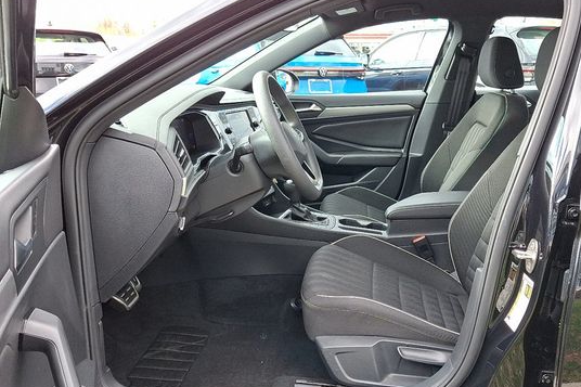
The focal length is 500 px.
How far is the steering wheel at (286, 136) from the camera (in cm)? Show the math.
Opposite edges: (259, 71), (311, 201)
Physical size ≈ 37.5 cm
Size in the image = sqrt((311 - 259)^2 + (201 - 71)^2) = 140 px
Depth = focal length * physical size / size in the image = 500 * 37.5 / 140 = 133.9 cm
